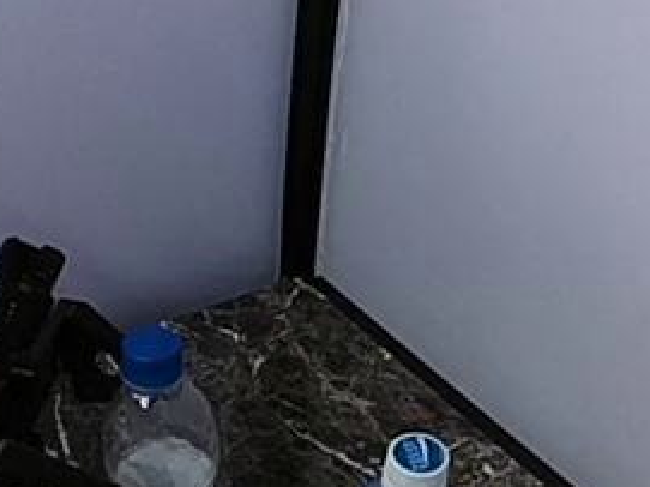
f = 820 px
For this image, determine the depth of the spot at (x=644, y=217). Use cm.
54.3 centimetres
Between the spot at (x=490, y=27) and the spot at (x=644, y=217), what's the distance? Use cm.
19.6 centimetres
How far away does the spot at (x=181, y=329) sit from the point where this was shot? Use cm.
78.6 centimetres
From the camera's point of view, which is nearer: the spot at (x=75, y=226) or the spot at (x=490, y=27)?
the spot at (x=490, y=27)
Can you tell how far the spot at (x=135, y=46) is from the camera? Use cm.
70.7 centimetres
